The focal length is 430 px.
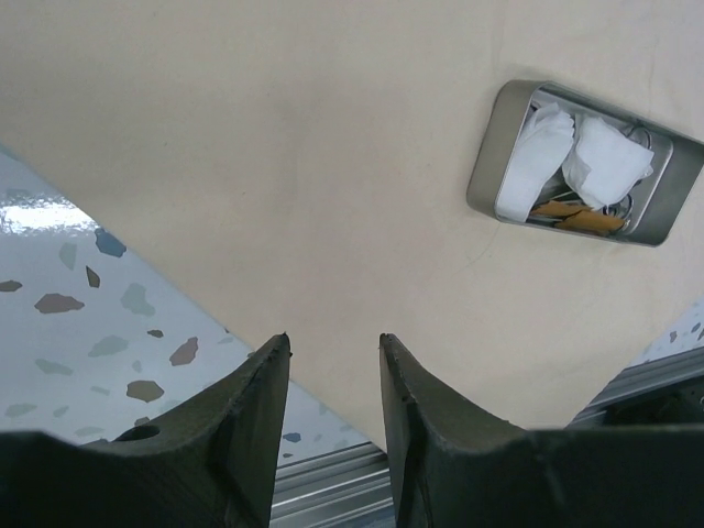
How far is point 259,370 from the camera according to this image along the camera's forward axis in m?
0.107

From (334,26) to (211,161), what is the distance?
0.308ft

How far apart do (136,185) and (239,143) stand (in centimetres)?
5.5

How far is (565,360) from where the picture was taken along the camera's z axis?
16.58 inches

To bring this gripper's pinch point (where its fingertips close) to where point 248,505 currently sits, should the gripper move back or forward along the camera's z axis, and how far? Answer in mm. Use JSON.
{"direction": "back", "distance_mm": 63}

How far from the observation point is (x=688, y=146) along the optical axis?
341 mm

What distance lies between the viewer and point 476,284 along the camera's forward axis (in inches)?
13.00

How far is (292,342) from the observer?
287 millimetres

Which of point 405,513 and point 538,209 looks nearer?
point 405,513

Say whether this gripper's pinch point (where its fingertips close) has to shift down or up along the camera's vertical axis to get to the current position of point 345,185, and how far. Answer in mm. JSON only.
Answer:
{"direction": "up", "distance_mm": 73}

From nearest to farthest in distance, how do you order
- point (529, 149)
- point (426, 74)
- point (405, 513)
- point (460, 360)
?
point (405, 513)
point (426, 74)
point (529, 149)
point (460, 360)

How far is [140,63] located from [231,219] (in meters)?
0.085

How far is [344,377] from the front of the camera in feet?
1.041

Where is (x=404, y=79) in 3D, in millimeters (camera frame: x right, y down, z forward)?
(26, -107, 243)

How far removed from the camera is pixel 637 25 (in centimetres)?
29.2

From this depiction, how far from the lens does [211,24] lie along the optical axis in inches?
7.81

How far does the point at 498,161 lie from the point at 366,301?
0.411 feet

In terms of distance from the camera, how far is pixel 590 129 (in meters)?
0.289

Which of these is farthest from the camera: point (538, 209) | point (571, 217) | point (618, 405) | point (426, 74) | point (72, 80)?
point (618, 405)

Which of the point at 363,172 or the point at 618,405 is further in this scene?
the point at 618,405

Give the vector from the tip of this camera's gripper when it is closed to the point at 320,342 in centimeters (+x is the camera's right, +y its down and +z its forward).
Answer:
(-1.8, 2.7, 14.9)

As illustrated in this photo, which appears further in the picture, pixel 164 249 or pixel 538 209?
pixel 538 209

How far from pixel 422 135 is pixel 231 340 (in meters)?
0.174

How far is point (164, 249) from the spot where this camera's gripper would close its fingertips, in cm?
13.2

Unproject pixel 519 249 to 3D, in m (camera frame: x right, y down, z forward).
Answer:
(0.125, -0.014, 0.334)

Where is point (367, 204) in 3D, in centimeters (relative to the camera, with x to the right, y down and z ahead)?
(0.5, -3.9, 26.7)

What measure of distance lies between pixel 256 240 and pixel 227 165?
46 mm
